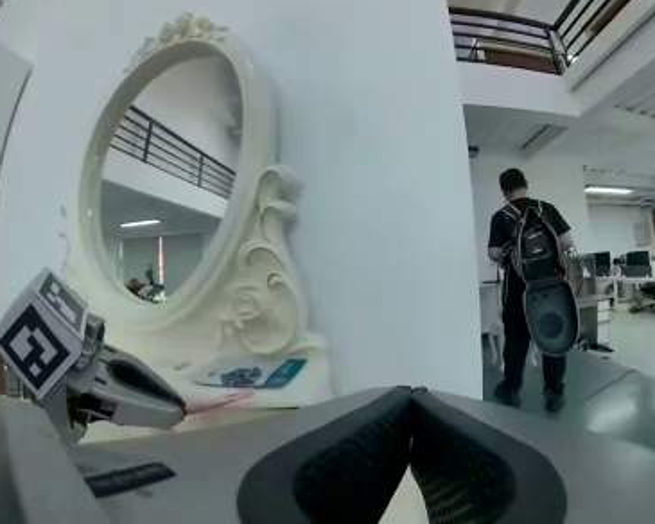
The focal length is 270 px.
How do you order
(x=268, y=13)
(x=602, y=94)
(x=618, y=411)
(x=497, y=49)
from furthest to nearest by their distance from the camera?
(x=497, y=49) → (x=602, y=94) → (x=618, y=411) → (x=268, y=13)

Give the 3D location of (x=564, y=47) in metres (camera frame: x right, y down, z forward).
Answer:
(2.400, -2.426, 1.695)

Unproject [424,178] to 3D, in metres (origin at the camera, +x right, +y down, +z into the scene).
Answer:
(0.175, -0.157, 0.466)

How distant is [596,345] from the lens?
2.191 m

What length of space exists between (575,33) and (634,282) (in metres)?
4.444

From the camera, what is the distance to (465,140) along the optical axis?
0.456 m

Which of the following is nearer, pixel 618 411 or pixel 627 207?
pixel 618 411

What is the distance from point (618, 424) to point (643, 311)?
171.08 inches

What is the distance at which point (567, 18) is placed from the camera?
1.572 meters

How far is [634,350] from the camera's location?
1.800 meters

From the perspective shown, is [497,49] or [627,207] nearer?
[497,49]

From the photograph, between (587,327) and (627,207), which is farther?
(627,207)

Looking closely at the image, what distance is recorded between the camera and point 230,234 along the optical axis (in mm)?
465

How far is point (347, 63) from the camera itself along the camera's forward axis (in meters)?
0.500

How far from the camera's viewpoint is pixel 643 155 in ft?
6.718

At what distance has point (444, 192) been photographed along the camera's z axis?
0.459 meters

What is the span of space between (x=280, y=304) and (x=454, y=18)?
3384mm

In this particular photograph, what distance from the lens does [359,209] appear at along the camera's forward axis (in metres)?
0.483

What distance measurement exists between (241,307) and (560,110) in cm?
296.0

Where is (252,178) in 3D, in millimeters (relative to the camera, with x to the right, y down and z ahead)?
(-131, -138, 459)

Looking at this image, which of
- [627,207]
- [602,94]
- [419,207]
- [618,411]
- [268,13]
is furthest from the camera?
[627,207]

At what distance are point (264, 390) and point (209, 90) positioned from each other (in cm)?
61.4

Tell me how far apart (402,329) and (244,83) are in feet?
1.794
